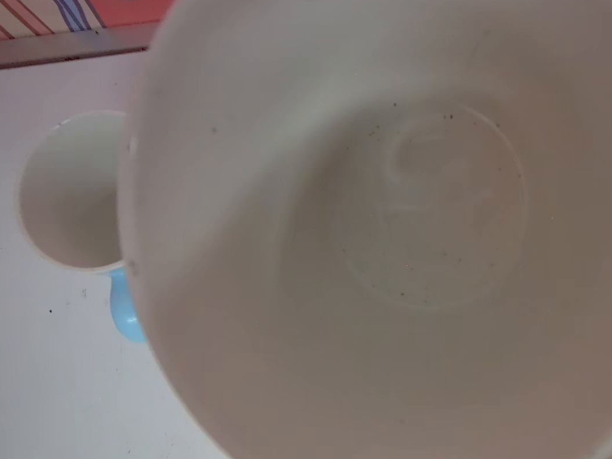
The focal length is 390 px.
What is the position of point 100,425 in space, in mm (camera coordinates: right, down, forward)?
(-143, 135, 317)

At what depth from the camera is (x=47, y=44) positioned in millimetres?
407

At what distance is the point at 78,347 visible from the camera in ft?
1.090

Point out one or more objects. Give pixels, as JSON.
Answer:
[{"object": "lavender mug", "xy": [405, 210]}]

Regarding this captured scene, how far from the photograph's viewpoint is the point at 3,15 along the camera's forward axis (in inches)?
15.58

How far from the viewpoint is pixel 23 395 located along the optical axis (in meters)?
0.333

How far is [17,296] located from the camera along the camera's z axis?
350 mm

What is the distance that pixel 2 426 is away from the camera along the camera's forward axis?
0.331 m

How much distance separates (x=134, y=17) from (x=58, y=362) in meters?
0.276

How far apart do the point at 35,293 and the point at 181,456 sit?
6.37 inches

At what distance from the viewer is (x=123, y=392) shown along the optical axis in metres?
0.318

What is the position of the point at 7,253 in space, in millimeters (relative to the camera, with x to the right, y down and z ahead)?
(-222, 19, 359)

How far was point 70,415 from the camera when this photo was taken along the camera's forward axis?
1.059 ft
